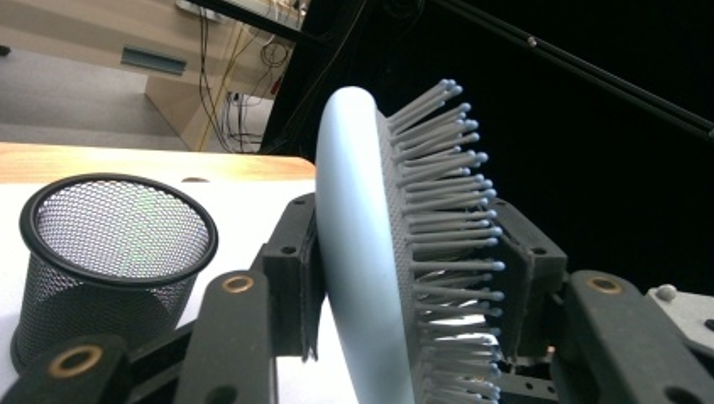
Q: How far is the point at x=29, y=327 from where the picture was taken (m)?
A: 0.190 m
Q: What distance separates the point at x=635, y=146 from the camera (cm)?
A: 96.1 cm
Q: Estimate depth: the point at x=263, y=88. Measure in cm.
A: 169.4 cm
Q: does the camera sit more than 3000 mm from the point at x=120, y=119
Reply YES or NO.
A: NO
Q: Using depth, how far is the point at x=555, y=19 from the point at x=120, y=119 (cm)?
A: 170.2 cm
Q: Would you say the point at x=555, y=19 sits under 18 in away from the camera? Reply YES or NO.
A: NO
